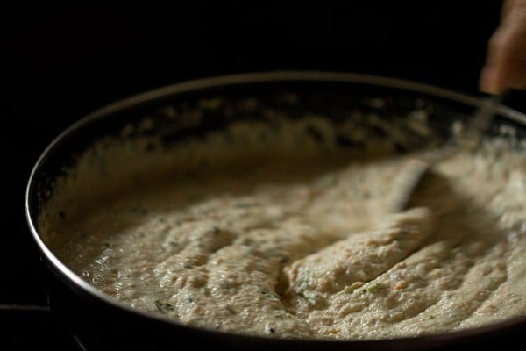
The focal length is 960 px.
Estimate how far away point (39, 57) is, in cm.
56.3
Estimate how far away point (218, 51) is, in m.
0.64
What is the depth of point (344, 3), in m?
0.62
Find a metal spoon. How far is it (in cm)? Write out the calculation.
Location: (442, 154)
Endpoints: (389, 207), (504, 94)
Apparent size = √((504 − 389)² + (207 − 94)²) = 161 px
True size ≈ 8.5 cm
Depth = focal length × true size ÷ apparent size = 960 × 8.5 ÷ 161 = 50.7 cm
